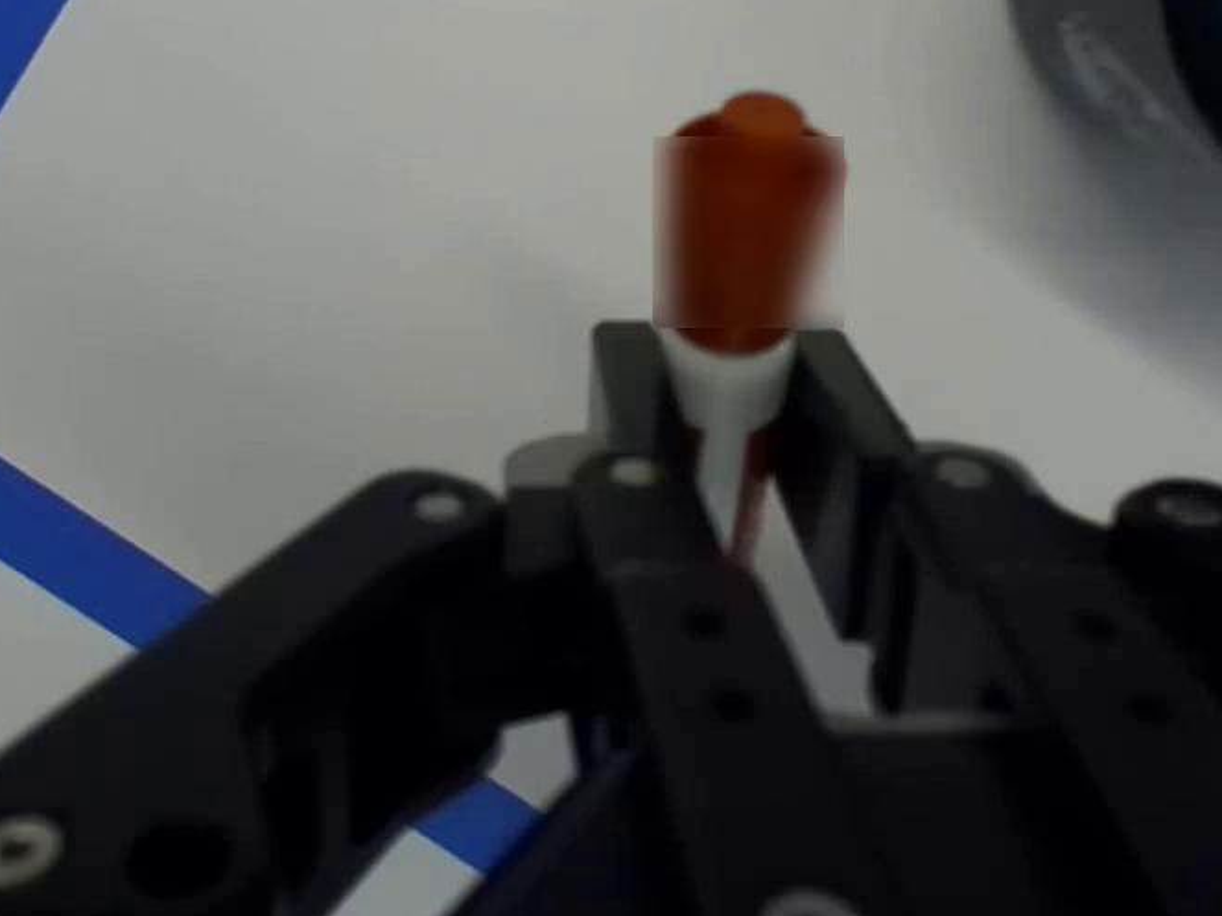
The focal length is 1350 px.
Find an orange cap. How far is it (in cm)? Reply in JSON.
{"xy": [749, 157], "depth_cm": 14.8}
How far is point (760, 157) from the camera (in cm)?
14.8
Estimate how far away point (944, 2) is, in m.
0.289
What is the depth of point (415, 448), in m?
0.318
